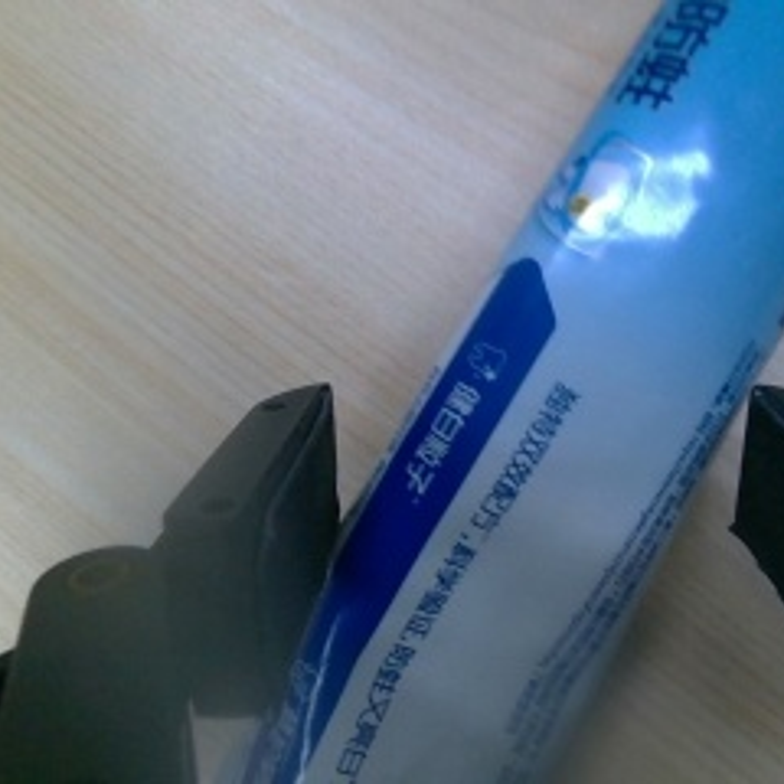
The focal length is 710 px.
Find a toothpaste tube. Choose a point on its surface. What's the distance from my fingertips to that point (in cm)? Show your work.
Where the fingertips would meet: pixel (531, 432), depth ≈ 11.2 cm
Toothpaste tube: pixel (602, 406), depth ≈ 9.4 cm
Forward = object depth − fingertip depth = 9.4 − 11.2 = -1.8 cm
Right of the fingertips ≈ 0.8 cm
Down from the fingertips ≈ -0.4 cm
Total distance = √(forward² + right² + down²) = √((-1.8)² + 0.8² + (-0.4)²) = 2.0 cm
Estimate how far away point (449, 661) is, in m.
0.10
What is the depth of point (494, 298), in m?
0.10
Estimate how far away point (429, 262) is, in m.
0.12
